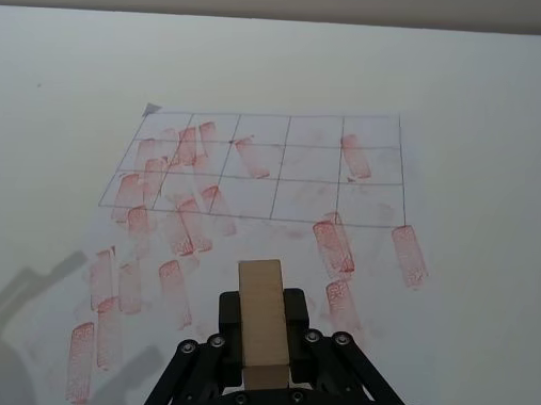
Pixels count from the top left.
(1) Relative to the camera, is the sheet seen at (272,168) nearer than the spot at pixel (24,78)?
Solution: Yep.
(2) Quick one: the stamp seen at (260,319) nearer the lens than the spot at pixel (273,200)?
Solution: Yep.
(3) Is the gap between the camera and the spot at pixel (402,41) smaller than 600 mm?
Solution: Yep.
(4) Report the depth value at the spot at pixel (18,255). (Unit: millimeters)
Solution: 262 mm.
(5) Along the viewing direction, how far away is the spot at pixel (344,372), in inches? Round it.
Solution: 6 in.
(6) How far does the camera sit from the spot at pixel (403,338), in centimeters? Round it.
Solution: 21 cm.
